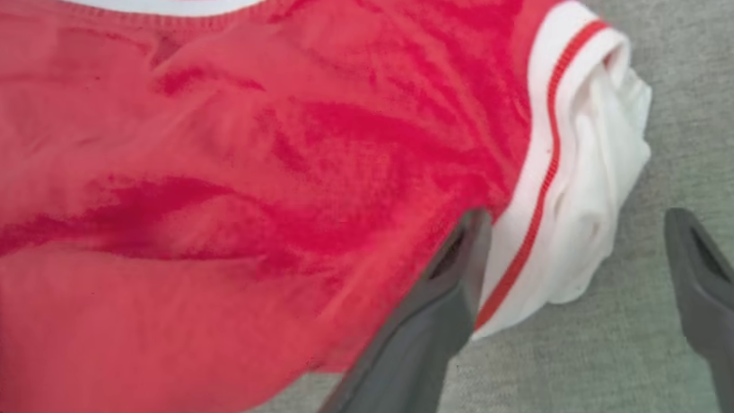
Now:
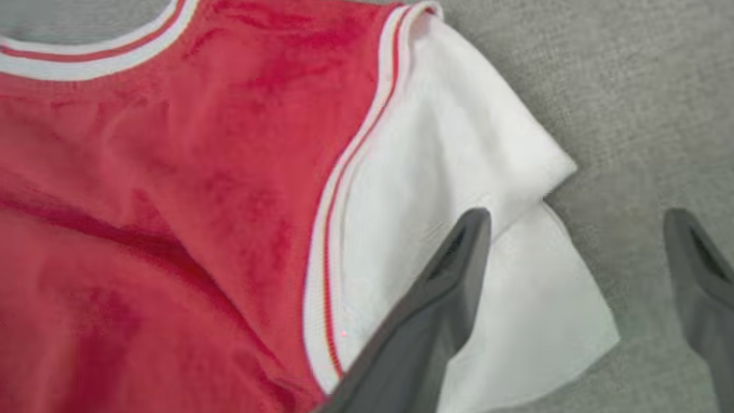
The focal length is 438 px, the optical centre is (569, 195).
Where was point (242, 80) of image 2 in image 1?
[376, 38]
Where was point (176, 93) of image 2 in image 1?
[279, 43]
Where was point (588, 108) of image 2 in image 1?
out of view
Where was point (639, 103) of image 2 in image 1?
out of view
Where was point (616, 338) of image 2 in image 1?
out of view
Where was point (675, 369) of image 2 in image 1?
out of view
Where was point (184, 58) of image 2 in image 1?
out of view
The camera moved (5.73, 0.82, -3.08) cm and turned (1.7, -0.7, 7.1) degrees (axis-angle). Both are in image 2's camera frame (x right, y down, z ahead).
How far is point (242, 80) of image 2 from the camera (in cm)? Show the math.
Same point in image 1: (376, 38)
Lens distortion: small
Corrected for the turn = (376, 38) rotated by (-1.7, 0.7, -7.1) degrees = (367, 78)
Parallax in x = 367 - 242 = 125 px
Pixels from centre = 367 - 569 = -202 px
Depth = (focal length × move right - pixels from centre × move ahead) / parallax = (438 × 5.73 - (-202) × (-3.08)) / 125 = (2509.74 - 622.16) / 125 = 1887.58 / 125 = 15.1 cm
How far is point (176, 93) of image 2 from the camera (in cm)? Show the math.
Same point in image 1: (279, 43)
Lens distortion: too large to triangulate
Depth by eye ≈ 15.0 cm
